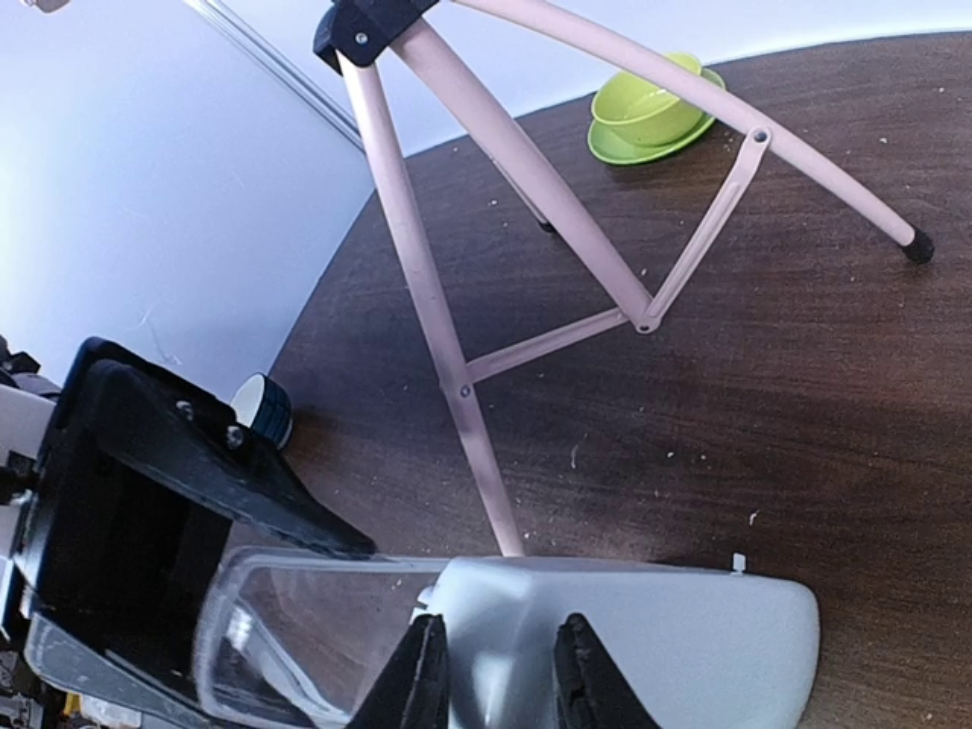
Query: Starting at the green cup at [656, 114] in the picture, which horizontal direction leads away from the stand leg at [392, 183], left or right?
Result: Right.
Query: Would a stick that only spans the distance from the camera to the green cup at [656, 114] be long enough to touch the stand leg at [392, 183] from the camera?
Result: Yes.
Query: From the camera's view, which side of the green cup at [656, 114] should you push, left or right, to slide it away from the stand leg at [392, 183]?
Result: Left.
